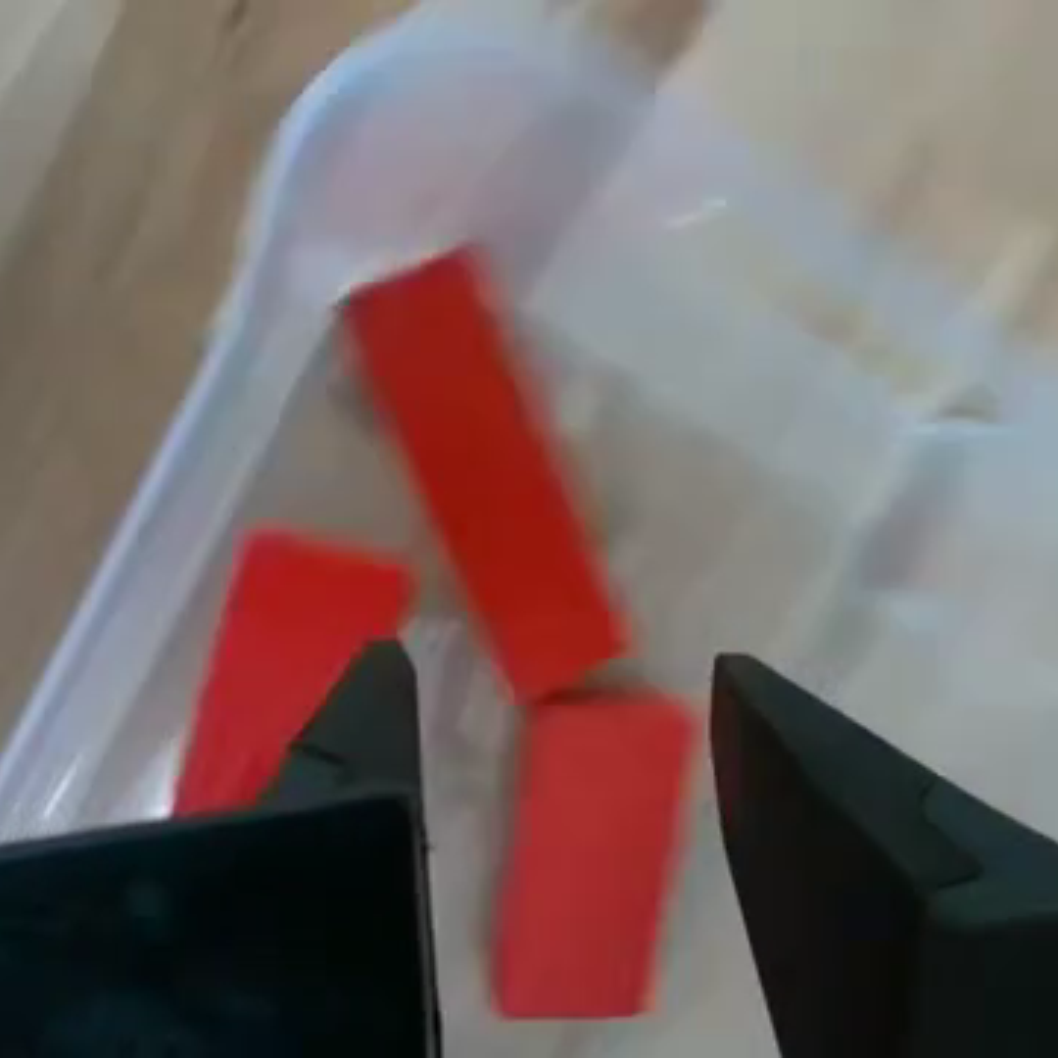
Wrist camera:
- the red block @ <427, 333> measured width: 2.2 cm
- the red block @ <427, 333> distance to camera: 15.3 cm
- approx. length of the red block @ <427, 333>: 7.3 cm
